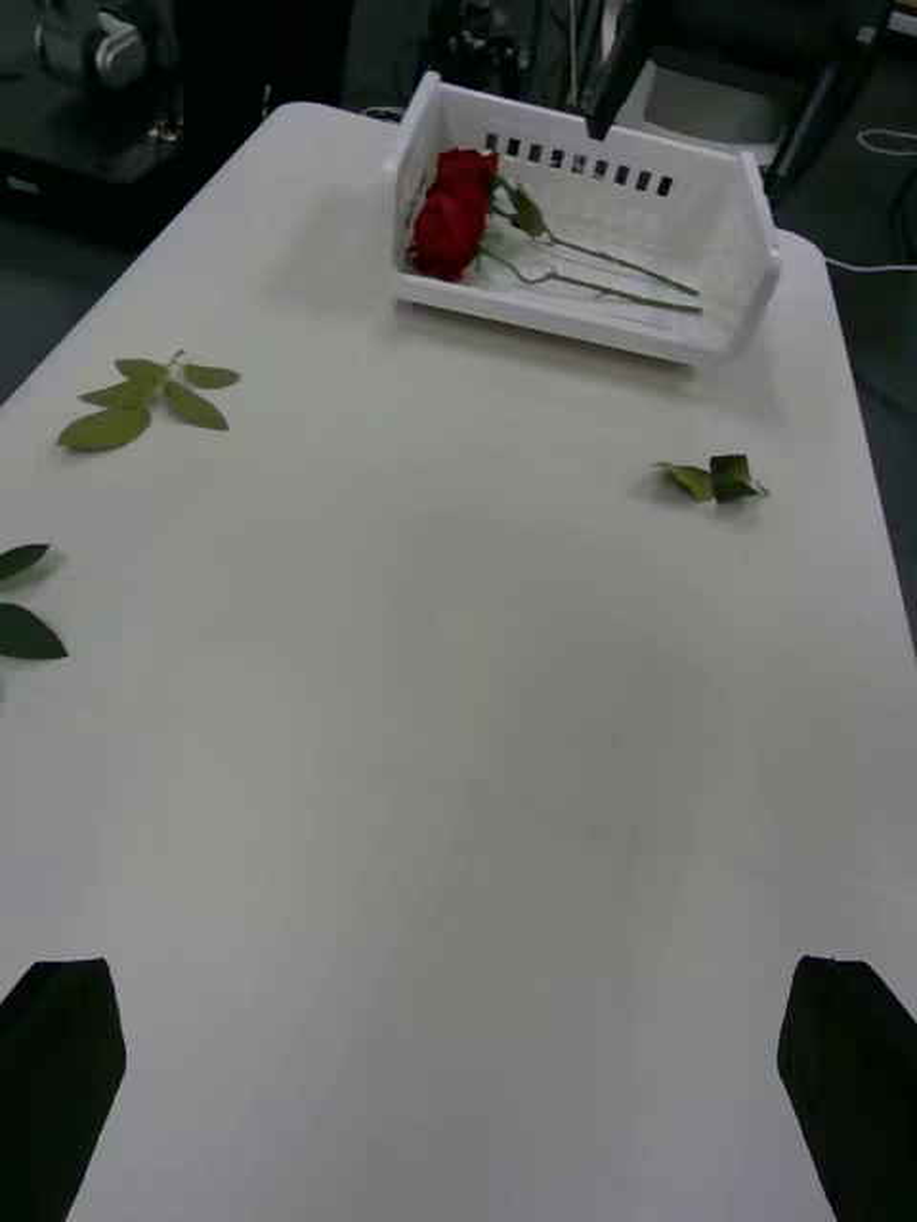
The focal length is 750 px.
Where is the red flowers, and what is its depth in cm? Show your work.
Position in the image: (449, 212)
Opposite edges: (422, 204), (486, 222)
Span in pixels = √((486 - 422)² + (222 - 204)²) = 66 px
Real span ≈ 6.7 cm
Depth = focal length × real span / span in pixels = 750 × 6.7 / 66 = 76.1 cm
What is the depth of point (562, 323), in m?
0.71
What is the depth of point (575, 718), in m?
0.49
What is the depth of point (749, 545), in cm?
61.2
